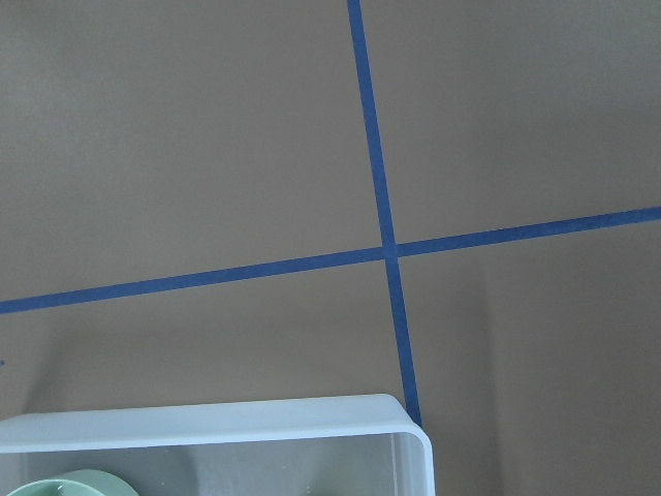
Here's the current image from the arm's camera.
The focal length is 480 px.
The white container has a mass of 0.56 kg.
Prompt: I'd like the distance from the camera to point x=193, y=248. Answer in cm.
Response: 37.5 centimetres

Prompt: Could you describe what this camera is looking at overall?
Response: The view shows a plain grey-brown surface crossed by two blue lines that meet near the middle. At the bottom left, part of a white, open-topped container is visible, with a pale green rounded object inside it.

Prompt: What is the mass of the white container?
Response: 0.56 kg

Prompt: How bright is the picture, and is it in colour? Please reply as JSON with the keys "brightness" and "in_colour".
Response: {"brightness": "somewhat dim", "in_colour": true}

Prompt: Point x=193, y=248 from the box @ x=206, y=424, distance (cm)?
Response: 13.5 centimetres

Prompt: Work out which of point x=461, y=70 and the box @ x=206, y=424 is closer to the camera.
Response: the box @ x=206, y=424

